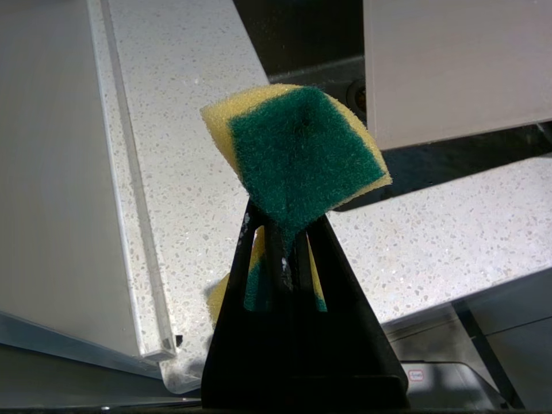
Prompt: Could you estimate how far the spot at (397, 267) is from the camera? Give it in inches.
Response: 10.9

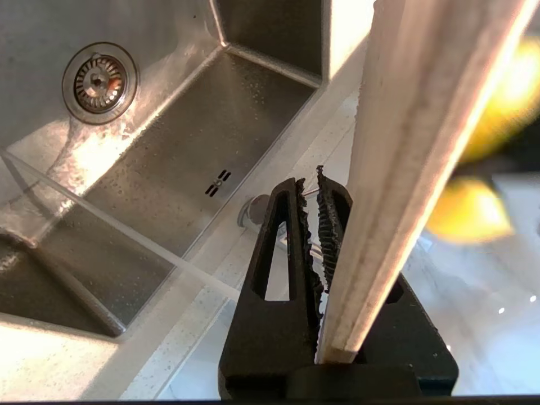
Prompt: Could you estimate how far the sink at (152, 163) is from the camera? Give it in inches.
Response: 22.6

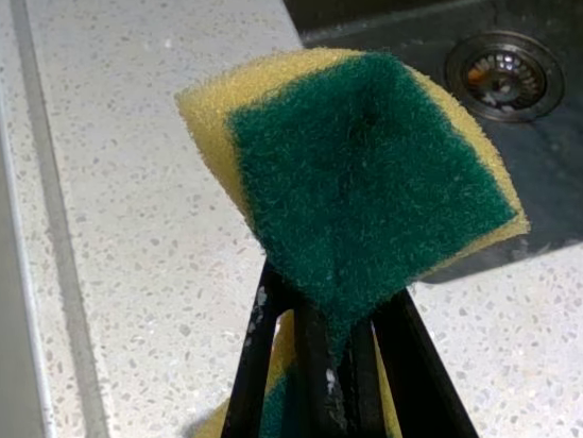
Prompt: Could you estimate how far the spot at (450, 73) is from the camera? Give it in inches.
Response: 28.3

